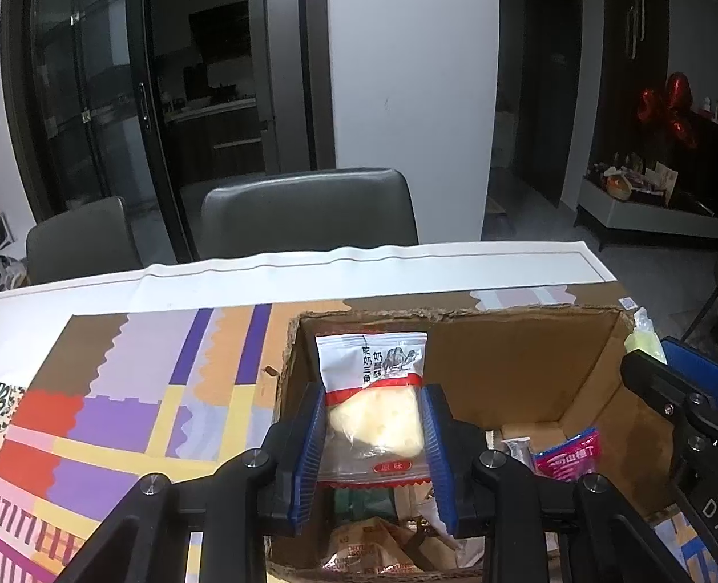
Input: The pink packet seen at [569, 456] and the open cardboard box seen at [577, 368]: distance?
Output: About 7.2 cm.
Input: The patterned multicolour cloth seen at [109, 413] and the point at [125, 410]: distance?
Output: About 2.4 cm.
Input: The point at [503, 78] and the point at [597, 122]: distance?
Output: About 141.7 cm.
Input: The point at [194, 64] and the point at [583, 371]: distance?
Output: About 387.8 cm.
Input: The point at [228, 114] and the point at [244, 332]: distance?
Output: About 308.0 cm.
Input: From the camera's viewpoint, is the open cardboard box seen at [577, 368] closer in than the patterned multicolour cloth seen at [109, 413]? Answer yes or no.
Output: Yes.
